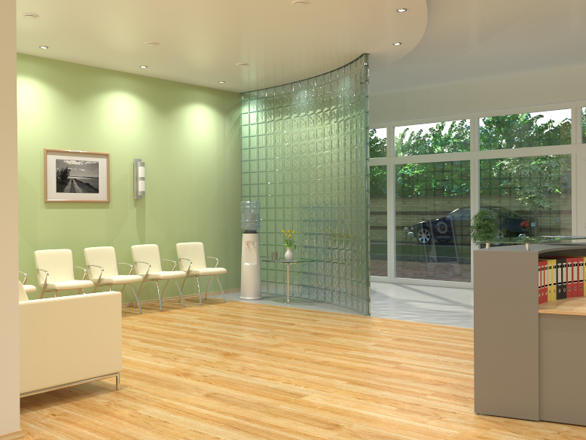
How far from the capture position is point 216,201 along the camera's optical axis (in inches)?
427

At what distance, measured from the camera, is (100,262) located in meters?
8.90

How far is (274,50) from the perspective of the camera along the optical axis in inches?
326

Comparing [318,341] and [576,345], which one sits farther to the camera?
[318,341]

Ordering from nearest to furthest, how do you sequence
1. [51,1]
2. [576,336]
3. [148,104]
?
[576,336]
[51,1]
[148,104]

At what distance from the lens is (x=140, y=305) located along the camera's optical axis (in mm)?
9586

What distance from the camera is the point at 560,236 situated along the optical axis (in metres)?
5.05

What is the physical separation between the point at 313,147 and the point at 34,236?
4173 millimetres

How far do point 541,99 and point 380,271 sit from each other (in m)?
4.17

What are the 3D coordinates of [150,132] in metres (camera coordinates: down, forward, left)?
(-1.30, 9.79, 2.11)

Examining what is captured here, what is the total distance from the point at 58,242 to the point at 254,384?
4.53m

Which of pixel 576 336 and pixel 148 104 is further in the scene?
pixel 148 104

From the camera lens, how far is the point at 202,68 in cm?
930

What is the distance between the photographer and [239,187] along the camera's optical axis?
1126 cm

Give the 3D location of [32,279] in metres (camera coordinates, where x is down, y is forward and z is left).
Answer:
(0.76, 8.36, 3.30)

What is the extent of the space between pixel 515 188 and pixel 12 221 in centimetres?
889

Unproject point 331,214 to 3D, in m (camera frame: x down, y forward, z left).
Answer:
(-0.08, 9.65, -0.56)

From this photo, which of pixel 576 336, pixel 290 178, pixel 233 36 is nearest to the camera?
pixel 576 336

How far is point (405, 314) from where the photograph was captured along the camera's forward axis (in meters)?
8.71

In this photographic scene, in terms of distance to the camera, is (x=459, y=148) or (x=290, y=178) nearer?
(x=290, y=178)

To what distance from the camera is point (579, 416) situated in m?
4.21

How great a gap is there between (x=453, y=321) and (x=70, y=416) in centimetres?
511

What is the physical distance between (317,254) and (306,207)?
2.44 ft
